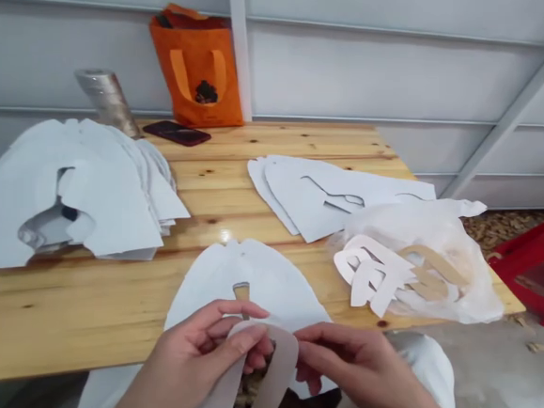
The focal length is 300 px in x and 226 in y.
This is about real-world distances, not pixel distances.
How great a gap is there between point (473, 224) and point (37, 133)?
169.8 centimetres

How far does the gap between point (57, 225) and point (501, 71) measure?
1.240 meters

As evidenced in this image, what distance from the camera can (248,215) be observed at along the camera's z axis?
556 millimetres

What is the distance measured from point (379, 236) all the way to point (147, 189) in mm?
376

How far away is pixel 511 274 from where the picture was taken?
1.006 m

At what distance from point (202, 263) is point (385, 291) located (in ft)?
0.890

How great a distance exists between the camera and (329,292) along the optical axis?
41.5cm

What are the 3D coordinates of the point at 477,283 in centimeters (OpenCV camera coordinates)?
(30.3, 15.6, 39.0)

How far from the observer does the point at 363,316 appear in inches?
15.24

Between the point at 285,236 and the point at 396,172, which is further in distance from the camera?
the point at 396,172

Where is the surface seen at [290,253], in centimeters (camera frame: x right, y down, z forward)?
(3.3, 11.0, 48.1)

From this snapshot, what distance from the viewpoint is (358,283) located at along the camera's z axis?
0.405 metres

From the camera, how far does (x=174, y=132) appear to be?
0.815m

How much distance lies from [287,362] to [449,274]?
31.4cm

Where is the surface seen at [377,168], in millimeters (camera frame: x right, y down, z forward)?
(255, -112, 692)

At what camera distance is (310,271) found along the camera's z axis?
448mm

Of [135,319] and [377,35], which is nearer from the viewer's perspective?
[135,319]

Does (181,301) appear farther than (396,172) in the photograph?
No

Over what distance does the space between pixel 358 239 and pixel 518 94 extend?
0.967 metres

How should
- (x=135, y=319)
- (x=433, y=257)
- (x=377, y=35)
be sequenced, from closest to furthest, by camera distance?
(x=135, y=319), (x=433, y=257), (x=377, y=35)

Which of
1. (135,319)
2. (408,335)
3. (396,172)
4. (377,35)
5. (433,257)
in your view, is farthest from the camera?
(377,35)

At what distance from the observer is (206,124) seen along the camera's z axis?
841mm

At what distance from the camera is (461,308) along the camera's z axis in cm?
34.2
